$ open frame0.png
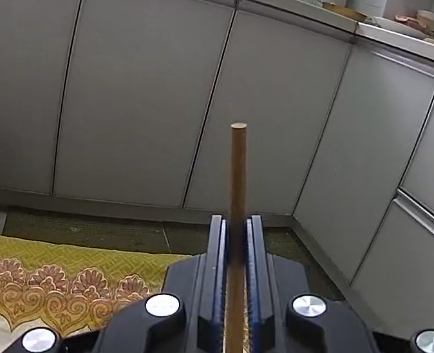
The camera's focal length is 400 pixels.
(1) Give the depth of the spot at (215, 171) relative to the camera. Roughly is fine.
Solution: 1217mm
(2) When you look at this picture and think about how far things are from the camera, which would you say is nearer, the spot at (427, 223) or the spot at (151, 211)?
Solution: The spot at (427, 223)
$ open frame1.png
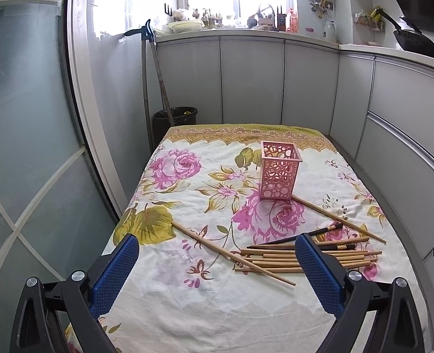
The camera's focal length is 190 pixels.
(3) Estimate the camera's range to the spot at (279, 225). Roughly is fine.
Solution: 333mm
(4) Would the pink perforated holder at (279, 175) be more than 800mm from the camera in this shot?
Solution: No
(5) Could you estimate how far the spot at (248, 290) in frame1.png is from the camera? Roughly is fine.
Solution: 235mm
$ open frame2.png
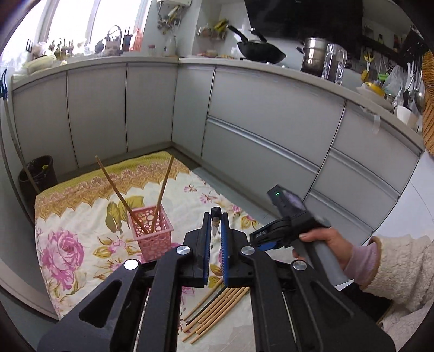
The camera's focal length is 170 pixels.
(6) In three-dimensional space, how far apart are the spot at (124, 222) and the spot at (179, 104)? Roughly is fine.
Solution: 1032mm
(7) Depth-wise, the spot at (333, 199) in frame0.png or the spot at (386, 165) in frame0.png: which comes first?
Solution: The spot at (386, 165) in frame0.png
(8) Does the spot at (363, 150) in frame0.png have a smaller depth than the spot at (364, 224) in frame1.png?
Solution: No
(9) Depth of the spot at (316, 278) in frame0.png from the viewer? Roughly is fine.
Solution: 1224mm
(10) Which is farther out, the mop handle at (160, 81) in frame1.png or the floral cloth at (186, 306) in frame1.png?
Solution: The mop handle
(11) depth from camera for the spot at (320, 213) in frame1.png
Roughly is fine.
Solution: 350mm
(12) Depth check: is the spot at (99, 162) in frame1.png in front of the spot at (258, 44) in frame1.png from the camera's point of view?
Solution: Yes
